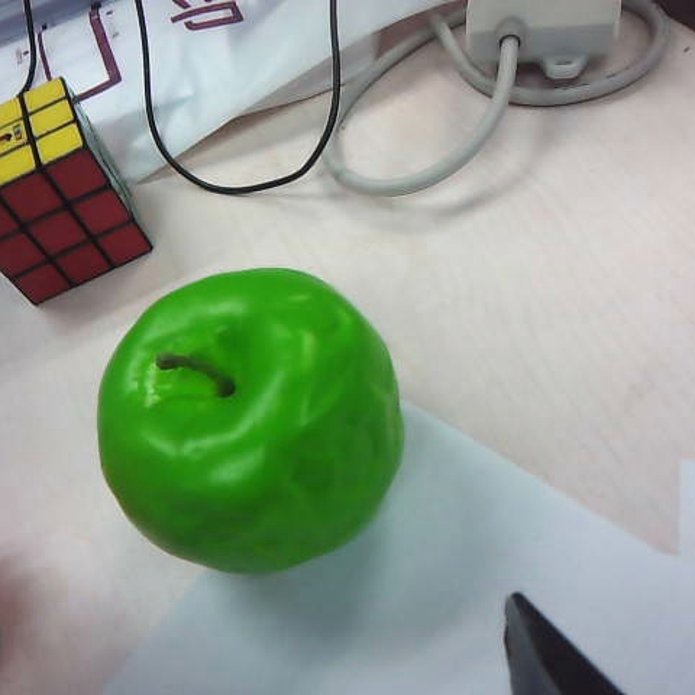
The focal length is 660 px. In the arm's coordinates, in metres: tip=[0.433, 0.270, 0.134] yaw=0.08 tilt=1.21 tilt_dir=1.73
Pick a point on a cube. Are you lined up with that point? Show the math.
Cube: pixel (36, 196)
Going straight down, the gripper lands: below the image
Error right in the image ~ -0.110 m
Error up in the image ~ 0.167 m
Image right, in the arm's axes = (cos(yaw), sin(yaw)) = (cos(0.08), sin(0.08)) = (0.997, 0.080)
Image up, in the arm's axes = (-sin(yaw), cos(yaw)) = (-0.080, 0.997)
Move = error right * image right + error up * image up = -0.110 * (0.997, 0.080) + 0.167 * (-0.080, 0.997) = (-0.123, 0.158) m
Goal = tip + move = (0.433, 0.270) + (-0.123, 0.158) = (0.310, 0.428) m
Distance to move = sqrt((-0.123)**2 + 0.158**2) = 0.200 m
Lined up (within 0.02 m)? 0.200 >= 0.02, so no
